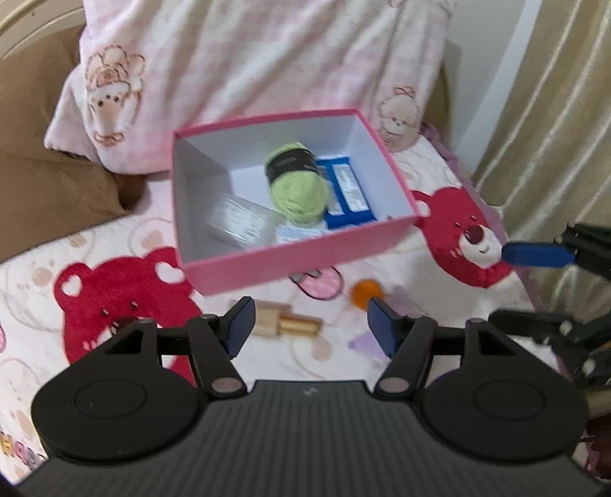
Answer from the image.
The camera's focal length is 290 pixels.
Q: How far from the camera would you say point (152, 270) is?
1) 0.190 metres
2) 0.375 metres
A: 2)
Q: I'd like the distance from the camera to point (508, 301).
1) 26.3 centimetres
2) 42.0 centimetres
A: 2)
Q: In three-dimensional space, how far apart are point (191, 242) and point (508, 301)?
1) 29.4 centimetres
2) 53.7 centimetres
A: 2)
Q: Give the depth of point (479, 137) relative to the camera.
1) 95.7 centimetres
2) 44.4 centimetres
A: 1)
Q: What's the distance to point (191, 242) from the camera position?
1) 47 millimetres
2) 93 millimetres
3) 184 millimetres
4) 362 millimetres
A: 4)
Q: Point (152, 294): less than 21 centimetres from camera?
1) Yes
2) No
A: 2)
